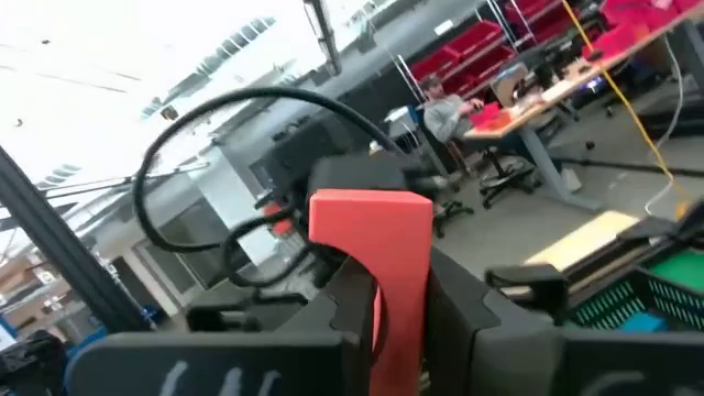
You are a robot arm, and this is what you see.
Q1. Between the point at (161, 195) and the point at (329, 220), what's closest to the camera?
A1. The point at (329, 220).

Q2. is the point at (563, 149) behind the point at (686, 81) depth-wise
Return a boolean.
A2. True

Q3. how far away is the point at (25, 145) from the camera in this shot
Report lengths in metres. Roughly is fine.
A3. Close to 3.1m.

Q4. distance camera the point at (21, 69)
Report lengths in metres. Roughly is fine.
A4. 2.6m.

Q5. Is the point at (316, 299) in excess of 0.12m from the lens? Return a boolean.
A5. False

